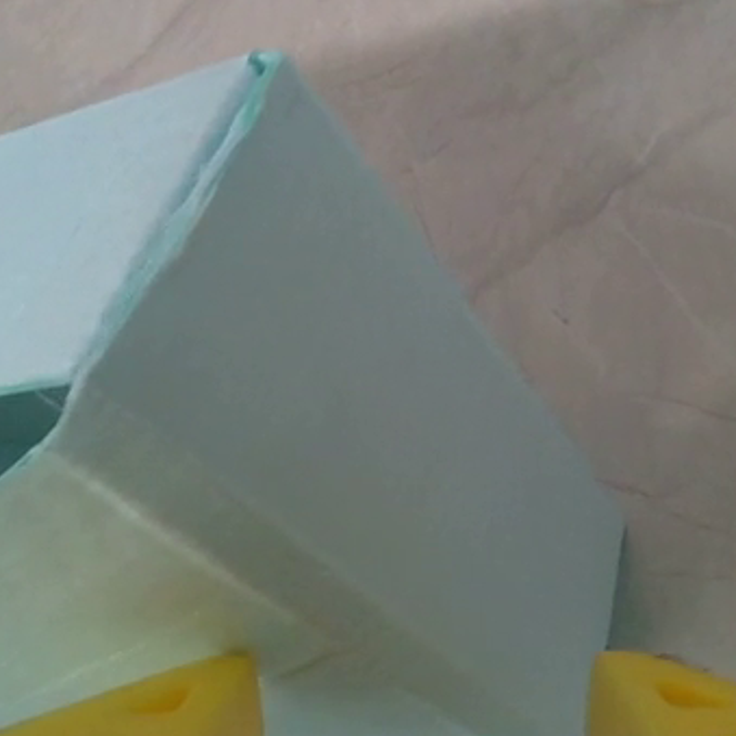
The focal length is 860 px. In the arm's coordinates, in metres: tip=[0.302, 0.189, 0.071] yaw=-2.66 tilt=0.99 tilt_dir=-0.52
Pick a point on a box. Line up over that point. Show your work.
Box: pixel (309, 417)
Going straight down, the gripper lands at: (446, 696)
Offset right in the image ≈ 0.004 m
Offset up in the image ≈ 0.026 m
Image right, in the arm's axes = (cos(yaw), sin(yaw)) = (cos(-2.66), sin(-2.66)) = (-0.886, -0.463)
Image up, in the arm's axes = (-sin(yaw), cos(yaw)) = (0.463, -0.886)
Move = offset right × image right + offset up × image up = 0.004 × (-0.886, -0.463) + 0.026 × (0.463, -0.886) = (0.008, -0.025) m
Goal = tip + move = (0.302, 0.189) + (0.008, -0.025) = (0.310, 0.164) m
Length of the move = √(0.008² + (-0.025)²) = 0.026 m
Lined up before the move (within 0.02 m)? 0.026 ≥ 0.02, so no
